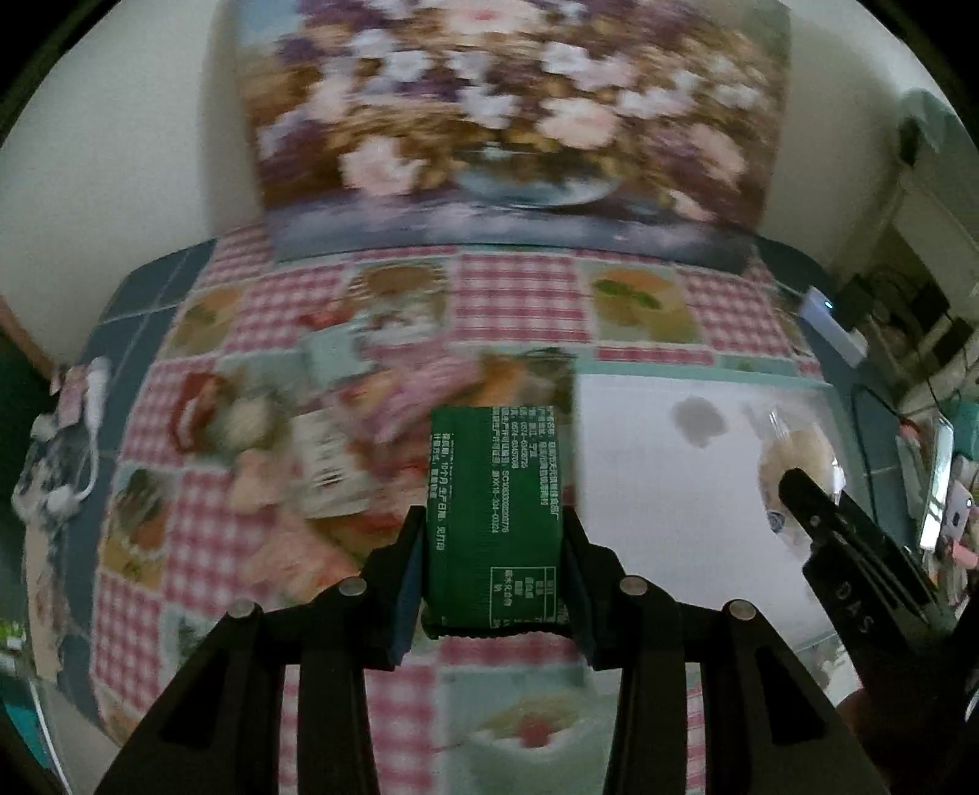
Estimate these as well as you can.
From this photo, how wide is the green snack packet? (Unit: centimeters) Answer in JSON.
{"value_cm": 3.9}
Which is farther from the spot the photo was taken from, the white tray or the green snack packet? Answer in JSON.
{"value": "white tray"}
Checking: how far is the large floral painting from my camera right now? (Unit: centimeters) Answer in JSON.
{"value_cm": 27.6}
